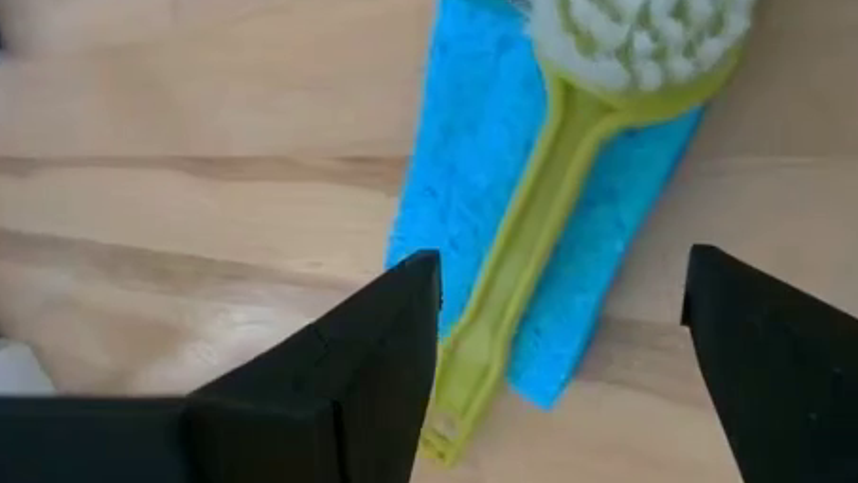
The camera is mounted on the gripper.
For a straight-on approach to the blue sponge at (461, 144), shift the end effector 2 cm to the left and 1 cm up.
In the pointing direction, the distance still to close between the jaws and the blue sponge at (461, 144) is 5 cm.
Moving straight along its axis, the tool tip reaches the level of the handle at (527, 243) after 3 cm.
From the end effector fingertips to the yellow-green dish brush at (544, 182) it is 3 cm.
